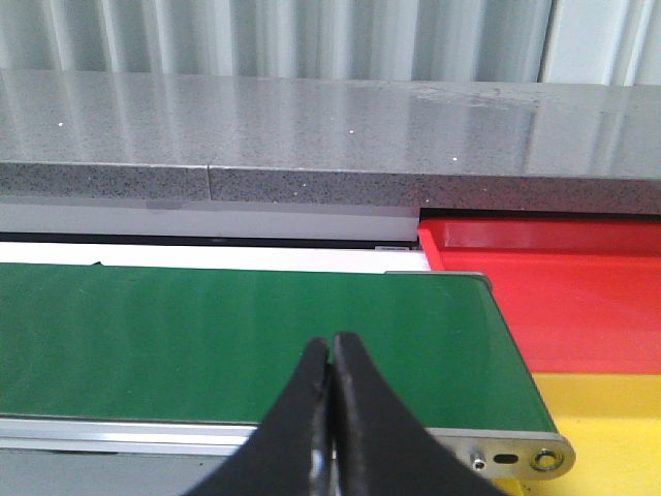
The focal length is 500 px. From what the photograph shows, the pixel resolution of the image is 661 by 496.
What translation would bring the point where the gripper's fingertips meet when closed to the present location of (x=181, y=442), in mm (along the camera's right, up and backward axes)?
(-75, -69, -132)

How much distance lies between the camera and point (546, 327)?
426mm

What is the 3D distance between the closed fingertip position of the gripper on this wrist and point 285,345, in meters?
0.189

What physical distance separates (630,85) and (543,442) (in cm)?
101.0

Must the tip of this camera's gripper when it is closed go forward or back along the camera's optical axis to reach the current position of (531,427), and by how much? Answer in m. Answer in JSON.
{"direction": "forward", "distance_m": 0.128}

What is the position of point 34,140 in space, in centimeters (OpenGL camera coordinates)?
(-34.4, 11.1, -58.7)

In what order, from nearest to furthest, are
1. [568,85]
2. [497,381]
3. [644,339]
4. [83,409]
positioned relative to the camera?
[83,409]
[497,381]
[644,339]
[568,85]

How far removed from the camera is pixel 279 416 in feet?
0.263

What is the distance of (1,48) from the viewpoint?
1.049 m

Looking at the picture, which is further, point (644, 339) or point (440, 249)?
point (440, 249)

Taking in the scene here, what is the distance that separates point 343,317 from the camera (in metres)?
0.325

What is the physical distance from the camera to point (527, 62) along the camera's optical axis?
1.031 m

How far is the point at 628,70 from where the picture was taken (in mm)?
1006

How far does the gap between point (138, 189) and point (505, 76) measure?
2.662 ft

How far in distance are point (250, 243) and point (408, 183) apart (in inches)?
7.45

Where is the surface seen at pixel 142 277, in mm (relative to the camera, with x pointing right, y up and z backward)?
(-139, -29, -368)

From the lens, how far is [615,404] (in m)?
0.335

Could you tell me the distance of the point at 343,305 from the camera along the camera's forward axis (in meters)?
0.338

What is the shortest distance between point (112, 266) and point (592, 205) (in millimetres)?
446

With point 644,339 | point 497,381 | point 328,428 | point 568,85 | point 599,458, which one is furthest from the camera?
point 568,85

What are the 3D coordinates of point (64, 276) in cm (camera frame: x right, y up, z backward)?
(-19.4, -2.8, -36.8)

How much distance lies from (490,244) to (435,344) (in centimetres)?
26.8

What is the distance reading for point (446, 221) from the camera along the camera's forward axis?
20.97 inches

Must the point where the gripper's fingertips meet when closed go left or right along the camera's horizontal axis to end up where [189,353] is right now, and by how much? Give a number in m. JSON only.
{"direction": "left", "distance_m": 0.084}

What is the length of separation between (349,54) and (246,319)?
84.3cm

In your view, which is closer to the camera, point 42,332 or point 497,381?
point 497,381

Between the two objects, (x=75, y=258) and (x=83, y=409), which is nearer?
(x=83, y=409)
